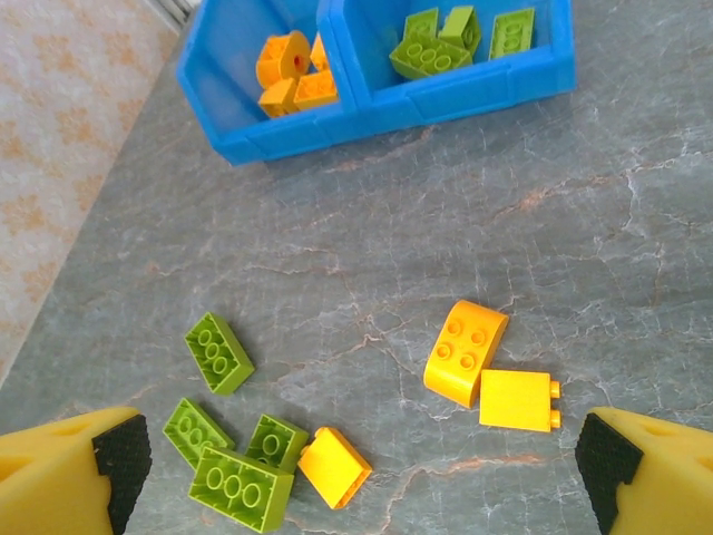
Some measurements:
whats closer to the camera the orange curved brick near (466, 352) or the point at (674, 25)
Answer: the orange curved brick near (466, 352)
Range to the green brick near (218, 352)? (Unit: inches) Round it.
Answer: ~14 inches
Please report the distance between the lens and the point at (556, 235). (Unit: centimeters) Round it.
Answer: ~29 centimeters
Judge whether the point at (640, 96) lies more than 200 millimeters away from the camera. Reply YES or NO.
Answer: YES
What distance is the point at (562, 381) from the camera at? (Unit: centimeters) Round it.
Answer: ~25 centimeters
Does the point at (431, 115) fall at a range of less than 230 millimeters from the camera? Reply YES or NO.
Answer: NO
